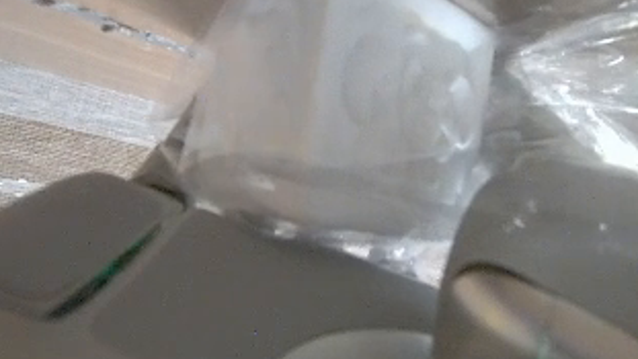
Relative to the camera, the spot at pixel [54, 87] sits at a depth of three hundred ninety-three millimetres.
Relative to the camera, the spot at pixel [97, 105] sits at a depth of four hundred fourteen millimetres.
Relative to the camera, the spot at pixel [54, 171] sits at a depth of three hundred ninety-eight millimetres.
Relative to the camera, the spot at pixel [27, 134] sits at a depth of three hundred eighty-four millimetres.
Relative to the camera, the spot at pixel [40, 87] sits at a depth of three hundred eighty-six millimetres.
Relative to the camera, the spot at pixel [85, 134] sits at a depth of four hundred nine millimetres.
